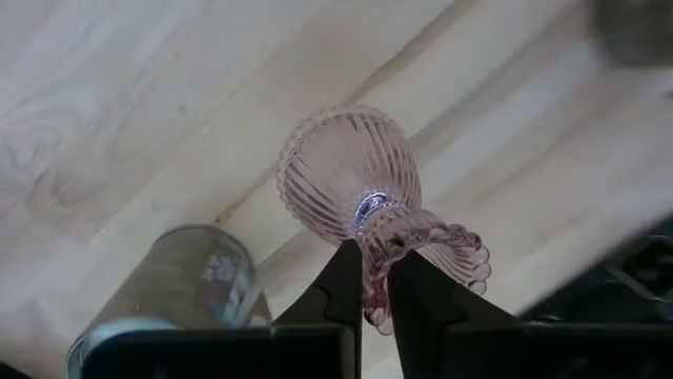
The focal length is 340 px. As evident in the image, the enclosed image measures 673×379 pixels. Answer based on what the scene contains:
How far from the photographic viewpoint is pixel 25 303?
0.263 meters

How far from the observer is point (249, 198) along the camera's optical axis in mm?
240

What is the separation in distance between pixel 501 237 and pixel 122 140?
0.914 ft

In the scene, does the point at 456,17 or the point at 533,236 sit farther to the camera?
the point at 533,236

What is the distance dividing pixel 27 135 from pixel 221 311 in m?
0.173

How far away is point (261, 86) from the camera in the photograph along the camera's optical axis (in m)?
0.210

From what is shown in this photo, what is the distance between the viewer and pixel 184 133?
0.718ft

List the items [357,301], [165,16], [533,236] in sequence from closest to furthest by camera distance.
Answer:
[357,301] → [165,16] → [533,236]

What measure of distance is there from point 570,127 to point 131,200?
12.05 inches

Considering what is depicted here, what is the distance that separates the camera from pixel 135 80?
205 millimetres

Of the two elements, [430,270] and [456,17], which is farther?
[456,17]

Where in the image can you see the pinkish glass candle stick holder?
(358, 194)

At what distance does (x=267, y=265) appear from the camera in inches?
10.36

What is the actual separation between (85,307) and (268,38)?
0.253 m

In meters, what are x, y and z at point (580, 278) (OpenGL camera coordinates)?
(0.203, -0.071, -0.283)

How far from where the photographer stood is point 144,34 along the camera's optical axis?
0.195 m

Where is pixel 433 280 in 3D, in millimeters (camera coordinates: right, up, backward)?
(21, -20, -76)

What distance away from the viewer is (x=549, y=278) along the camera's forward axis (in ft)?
0.931
